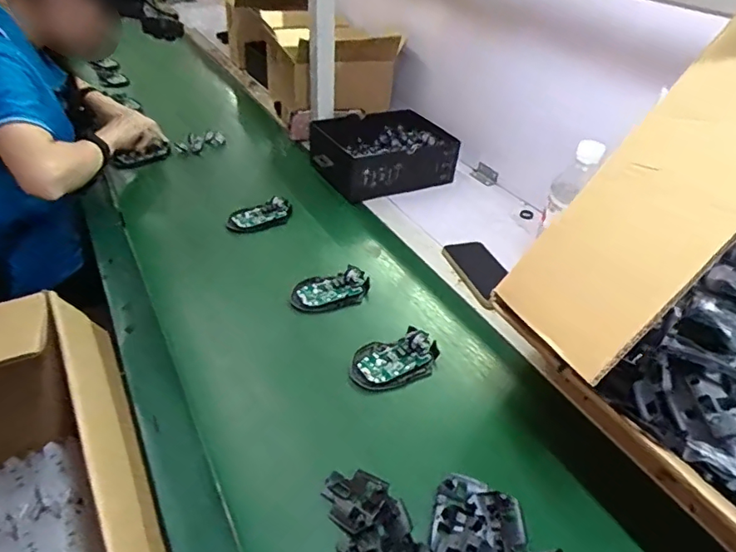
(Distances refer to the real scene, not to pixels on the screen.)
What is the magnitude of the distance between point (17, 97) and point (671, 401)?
100.0cm

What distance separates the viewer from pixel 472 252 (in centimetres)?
83.6

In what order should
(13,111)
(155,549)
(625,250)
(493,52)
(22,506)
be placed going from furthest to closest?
(493,52)
(13,111)
(22,506)
(155,549)
(625,250)

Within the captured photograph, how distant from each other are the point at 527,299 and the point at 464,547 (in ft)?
0.76

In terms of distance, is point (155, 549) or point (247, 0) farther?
point (247, 0)

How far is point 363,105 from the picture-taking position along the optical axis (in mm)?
1093

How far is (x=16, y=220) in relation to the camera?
3.401 ft

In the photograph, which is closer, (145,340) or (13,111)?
(145,340)

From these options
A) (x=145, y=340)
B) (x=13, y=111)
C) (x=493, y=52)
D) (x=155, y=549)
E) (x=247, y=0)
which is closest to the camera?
(x=155, y=549)

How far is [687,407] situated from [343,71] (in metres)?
0.83

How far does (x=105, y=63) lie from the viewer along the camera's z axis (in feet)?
4.67

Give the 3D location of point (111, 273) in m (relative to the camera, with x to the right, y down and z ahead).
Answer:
(-0.383, -0.003, 0.763)

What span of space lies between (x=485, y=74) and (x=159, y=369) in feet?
2.82

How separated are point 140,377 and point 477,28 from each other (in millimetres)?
890

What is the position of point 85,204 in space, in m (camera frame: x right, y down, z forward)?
(-0.521, -0.131, 0.941)

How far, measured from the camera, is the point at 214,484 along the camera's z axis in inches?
19.78

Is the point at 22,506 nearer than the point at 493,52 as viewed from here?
Yes

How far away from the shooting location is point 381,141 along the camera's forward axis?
1.06 m

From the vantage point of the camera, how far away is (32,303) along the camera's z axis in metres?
0.63

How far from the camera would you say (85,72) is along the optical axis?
1.30m

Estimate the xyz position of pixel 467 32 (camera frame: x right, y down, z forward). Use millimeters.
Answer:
(201, -491, 1039)

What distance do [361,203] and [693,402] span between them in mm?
618

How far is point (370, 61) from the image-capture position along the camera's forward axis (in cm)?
104.4
